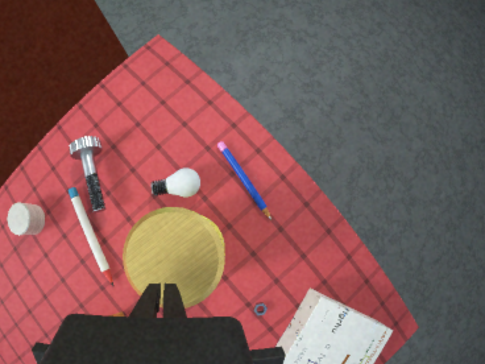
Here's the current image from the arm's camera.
<question>Now determine: the pen at <244, 178> or the can at <175, 253>, which is farther from the camera?
A: the pen
B: the can</question>
<answer>A</answer>
<question>Now determine: the point at <347, 210> or the nut at <262, 311>, which is farther from the camera?
A: the nut at <262, 311>
B: the point at <347, 210></question>
<answer>B</answer>
<question>Estimate depth: the bolt at <86, 153>.
A: 27 cm
B: 129 cm
C: 59 cm
D: 283 cm</question>
<answer>A</answer>
